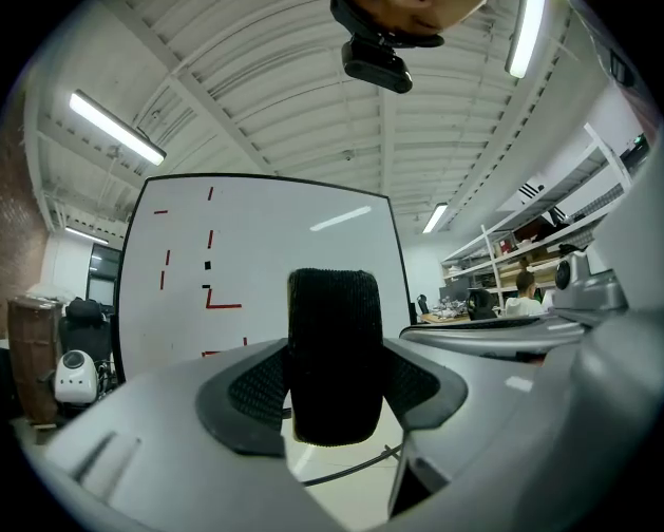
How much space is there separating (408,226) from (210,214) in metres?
4.231

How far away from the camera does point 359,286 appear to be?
103mm

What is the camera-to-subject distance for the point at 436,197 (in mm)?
2790

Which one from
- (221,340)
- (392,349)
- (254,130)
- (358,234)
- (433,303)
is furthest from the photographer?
(433,303)

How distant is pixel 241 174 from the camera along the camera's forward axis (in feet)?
1.833

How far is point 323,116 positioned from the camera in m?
1.275

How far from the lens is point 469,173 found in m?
1.990

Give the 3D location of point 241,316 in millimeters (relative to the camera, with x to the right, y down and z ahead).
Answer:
(-290, 161, 458)

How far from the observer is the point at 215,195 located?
19.90 inches

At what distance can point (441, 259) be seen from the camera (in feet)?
12.079

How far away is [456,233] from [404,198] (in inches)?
89.13

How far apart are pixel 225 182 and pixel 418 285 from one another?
4.141 m

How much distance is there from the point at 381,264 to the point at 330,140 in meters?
1.747

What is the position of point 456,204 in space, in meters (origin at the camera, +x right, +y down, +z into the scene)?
(2.612, -1.293, 2.710)

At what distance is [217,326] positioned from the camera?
42.4cm

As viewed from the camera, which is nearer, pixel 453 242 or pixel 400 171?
pixel 400 171

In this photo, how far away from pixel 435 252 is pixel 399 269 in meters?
3.880

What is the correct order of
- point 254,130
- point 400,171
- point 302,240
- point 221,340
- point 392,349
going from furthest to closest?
point 400,171 → point 254,130 → point 302,240 → point 221,340 → point 392,349

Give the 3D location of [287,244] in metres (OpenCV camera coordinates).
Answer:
(-0.162, -0.079, 0.566)

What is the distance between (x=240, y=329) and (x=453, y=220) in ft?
16.606

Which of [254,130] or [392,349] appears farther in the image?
[254,130]

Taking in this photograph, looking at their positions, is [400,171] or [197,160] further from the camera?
[400,171]

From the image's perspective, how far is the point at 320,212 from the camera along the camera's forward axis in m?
0.646
